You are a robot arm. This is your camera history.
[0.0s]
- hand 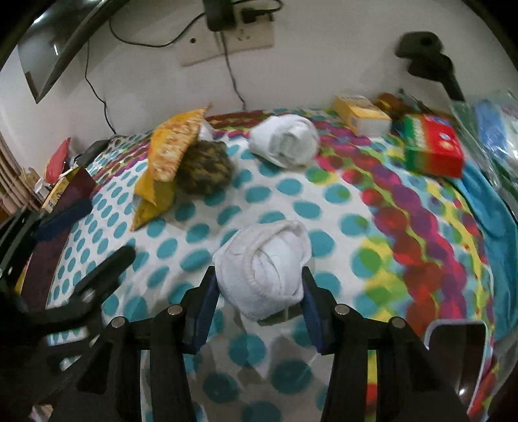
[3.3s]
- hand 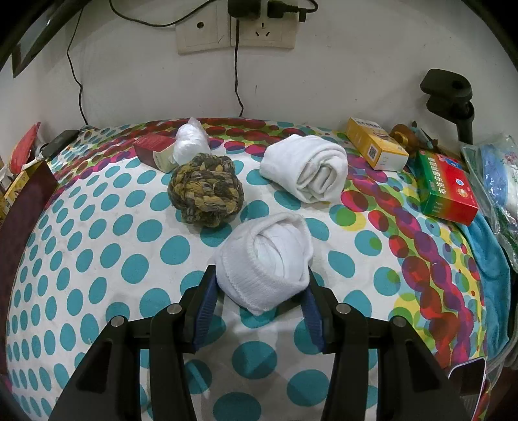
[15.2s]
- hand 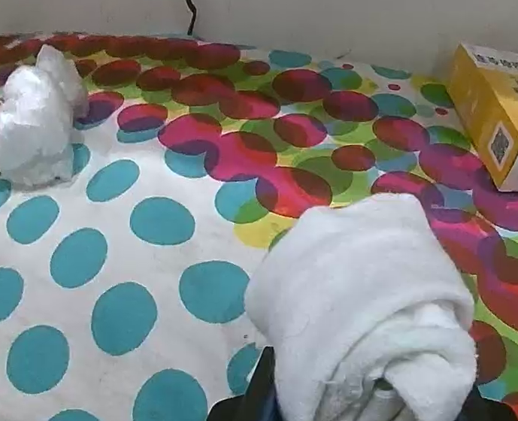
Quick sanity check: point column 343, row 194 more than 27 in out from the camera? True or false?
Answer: false
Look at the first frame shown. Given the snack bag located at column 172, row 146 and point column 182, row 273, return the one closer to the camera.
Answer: The snack bag located at column 172, row 146 is closer.
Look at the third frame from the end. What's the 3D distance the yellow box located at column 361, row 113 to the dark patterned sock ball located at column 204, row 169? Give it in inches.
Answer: That's roughly 7.8 in.
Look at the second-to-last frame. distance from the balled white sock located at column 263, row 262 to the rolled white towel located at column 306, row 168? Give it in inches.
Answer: Looks like 3.3 in.
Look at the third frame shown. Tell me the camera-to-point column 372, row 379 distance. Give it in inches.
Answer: Roughly 3.4 in.
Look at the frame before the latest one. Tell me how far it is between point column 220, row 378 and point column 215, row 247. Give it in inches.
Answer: The distance is about 3.5 in.
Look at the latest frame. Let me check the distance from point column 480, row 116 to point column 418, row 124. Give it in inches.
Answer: Around 1.9 in.
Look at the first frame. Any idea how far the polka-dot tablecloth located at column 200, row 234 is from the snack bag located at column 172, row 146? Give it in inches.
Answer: roughly 3.1 in
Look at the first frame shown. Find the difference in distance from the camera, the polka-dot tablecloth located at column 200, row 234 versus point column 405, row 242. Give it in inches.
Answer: Just about 1.8 in.
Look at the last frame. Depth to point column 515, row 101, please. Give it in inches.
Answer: Maybe 10.9 in.
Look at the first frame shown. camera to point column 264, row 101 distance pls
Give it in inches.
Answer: Roughly 11.9 in from the viewpoint.
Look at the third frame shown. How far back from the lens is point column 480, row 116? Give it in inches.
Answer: It's about 11.9 in away.
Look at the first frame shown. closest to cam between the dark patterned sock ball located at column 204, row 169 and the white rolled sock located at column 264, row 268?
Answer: Looks like the white rolled sock.
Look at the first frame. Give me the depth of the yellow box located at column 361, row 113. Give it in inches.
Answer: About 7.9 in.
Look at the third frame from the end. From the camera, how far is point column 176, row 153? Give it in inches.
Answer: Estimated at 4.9 in.
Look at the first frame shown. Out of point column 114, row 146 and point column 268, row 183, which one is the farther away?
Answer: Point column 114, row 146 is the farther one.
